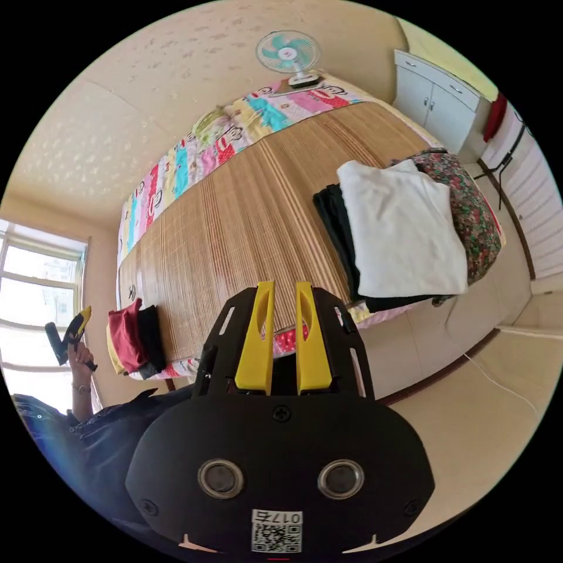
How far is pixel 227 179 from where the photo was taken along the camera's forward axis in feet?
2.137

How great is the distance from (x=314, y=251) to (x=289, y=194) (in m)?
0.237

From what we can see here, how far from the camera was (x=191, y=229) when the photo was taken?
68.8 centimetres

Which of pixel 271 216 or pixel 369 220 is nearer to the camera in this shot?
pixel 369 220

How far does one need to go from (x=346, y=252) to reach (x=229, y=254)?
0.417 meters

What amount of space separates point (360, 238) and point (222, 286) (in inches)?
19.25

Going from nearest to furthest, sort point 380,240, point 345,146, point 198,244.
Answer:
point 380,240, point 345,146, point 198,244

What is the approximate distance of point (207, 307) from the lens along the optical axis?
608mm

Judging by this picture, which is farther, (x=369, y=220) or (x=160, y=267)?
(x=160, y=267)

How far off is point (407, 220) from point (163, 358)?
3.594 ft

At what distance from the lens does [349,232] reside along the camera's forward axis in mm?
392

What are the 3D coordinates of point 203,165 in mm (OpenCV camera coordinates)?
(-471, -718, 754)

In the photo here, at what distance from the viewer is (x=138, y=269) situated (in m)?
0.856

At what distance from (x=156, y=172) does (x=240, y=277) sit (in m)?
1.408

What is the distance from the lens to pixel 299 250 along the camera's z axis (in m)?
0.508

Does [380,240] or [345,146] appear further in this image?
[345,146]

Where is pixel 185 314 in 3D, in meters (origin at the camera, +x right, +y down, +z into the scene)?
(-0.432, 0.121, 0.649)

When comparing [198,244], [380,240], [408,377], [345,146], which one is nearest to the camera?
[380,240]

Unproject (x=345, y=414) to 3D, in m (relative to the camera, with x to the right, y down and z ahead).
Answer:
(0.021, 0.043, 0.043)

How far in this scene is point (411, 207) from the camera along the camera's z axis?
27.2cm

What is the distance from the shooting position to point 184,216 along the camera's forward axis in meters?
0.722

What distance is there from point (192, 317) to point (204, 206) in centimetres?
51.3

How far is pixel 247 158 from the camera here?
62.9 centimetres
